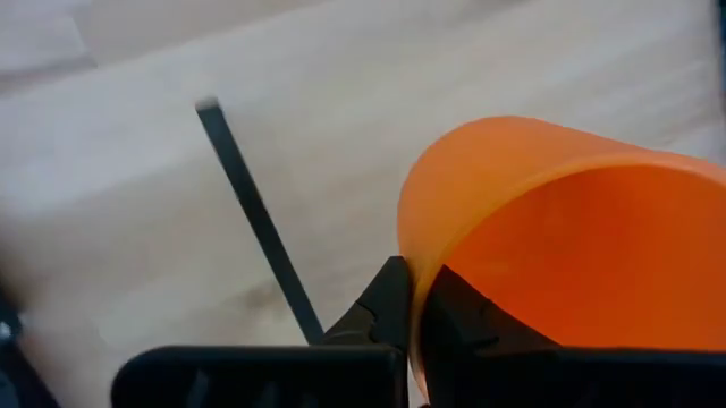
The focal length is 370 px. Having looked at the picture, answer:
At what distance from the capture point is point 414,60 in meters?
0.39

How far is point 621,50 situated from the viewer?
0.34m

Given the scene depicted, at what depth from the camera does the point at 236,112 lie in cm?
34.5

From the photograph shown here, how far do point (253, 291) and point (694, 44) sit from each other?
1.533ft

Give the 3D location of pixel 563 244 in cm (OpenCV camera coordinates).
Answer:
(8.2, 1.5, 15.2)

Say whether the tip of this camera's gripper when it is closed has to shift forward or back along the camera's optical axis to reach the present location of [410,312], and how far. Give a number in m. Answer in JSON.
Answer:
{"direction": "back", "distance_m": 0.026}

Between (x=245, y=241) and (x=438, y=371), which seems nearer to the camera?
(x=438, y=371)

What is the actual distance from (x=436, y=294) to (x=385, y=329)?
0.065ft

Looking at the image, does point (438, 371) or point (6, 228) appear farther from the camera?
point (6, 228)

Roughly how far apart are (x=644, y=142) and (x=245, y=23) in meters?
0.39

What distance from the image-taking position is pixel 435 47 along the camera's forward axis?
0.39m

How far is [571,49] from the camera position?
371 millimetres

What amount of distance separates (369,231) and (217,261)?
15.8 cm

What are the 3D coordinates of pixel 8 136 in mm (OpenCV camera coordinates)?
(-294, -59, 299)

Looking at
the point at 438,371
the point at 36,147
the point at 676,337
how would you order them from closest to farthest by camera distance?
the point at 438,371 → the point at 676,337 → the point at 36,147

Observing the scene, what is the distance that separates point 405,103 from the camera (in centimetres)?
39.1

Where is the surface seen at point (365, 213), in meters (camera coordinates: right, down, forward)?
(-0.001, 0.006, 0.398)

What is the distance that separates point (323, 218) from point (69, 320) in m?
0.25

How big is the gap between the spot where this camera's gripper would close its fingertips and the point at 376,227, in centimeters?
29.4

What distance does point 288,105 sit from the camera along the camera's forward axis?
1.173 ft

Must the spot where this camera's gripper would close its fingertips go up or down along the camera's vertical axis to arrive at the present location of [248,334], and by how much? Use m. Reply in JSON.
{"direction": "down", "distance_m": 0.114}

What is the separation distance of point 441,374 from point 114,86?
364 millimetres

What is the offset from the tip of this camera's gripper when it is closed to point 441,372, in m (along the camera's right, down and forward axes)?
(0.004, 0.011, -0.042)

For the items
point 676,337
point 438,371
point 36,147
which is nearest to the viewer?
point 438,371

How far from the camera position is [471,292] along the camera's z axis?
0.08m

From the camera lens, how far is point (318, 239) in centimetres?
38.8
